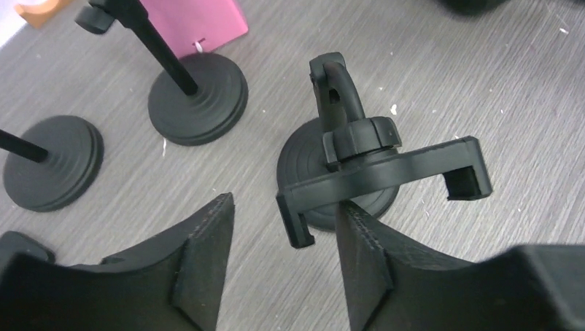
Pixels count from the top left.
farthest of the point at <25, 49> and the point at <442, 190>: the point at <25, 49>
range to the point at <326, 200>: 110 millimetres
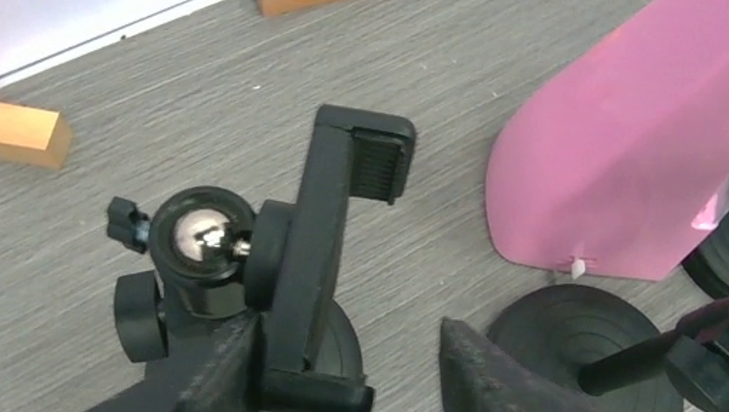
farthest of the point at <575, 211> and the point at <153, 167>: the point at <153, 167>
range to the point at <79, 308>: 330 millimetres
